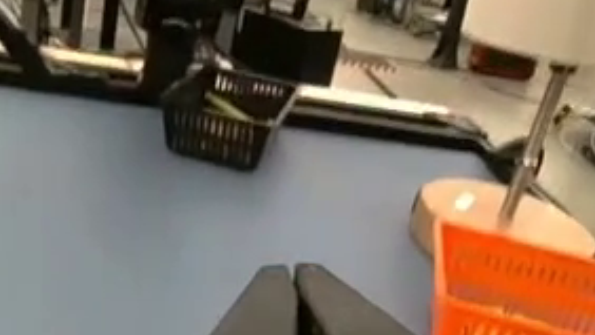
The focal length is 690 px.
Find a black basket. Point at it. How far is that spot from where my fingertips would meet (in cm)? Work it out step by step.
Where the fingertips would meet: pixel (283, 308), depth ≈ 10.9 cm
Black basket: pixel (231, 121), depth ≈ 61.9 cm
Forward = object depth - fingertip depth = 61.9 - 10.9 = 51.0 cm
Right of the fingertips ≈ 0.2 cm
Down from the fingertips ≈ -8.1 cm
Total distance = √(forward² + right² + down²) = √(51.0² + 0.2² + (-8.1)²) = 51.6 cm
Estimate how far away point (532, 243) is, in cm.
45.4
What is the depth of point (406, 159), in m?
0.736
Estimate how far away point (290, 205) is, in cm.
56.2
